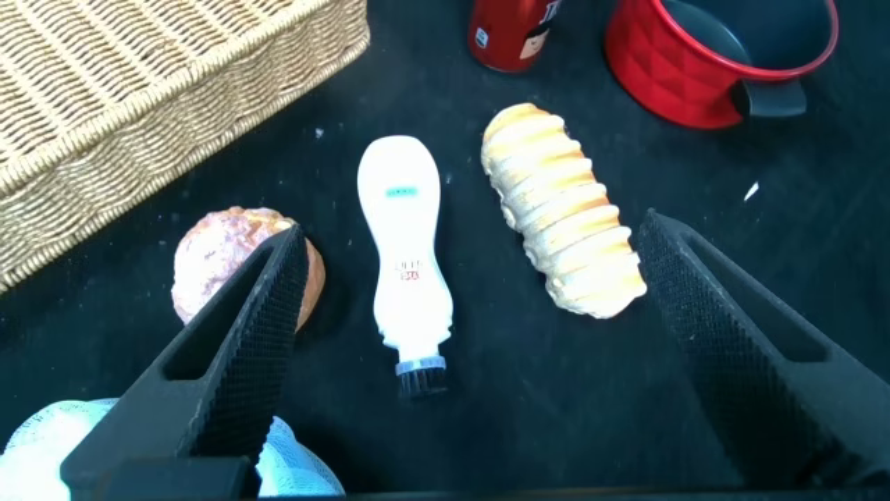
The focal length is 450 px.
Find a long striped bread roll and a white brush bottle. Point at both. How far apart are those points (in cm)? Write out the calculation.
Long striped bread roll: at (558, 209), depth ≈ 26.5 cm
White brush bottle: at (399, 194), depth ≈ 25.5 cm
Difference in the image plane ≈ 9.3 cm
Depth difference = 26.5 − 25.5 = 1.0 cm
Distance = √(difference in the image plane² + depth difference²) = √(9.3² + 1.0²) = 9.4 cm
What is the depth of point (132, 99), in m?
0.218
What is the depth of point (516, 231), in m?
0.293
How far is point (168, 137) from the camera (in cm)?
24.7
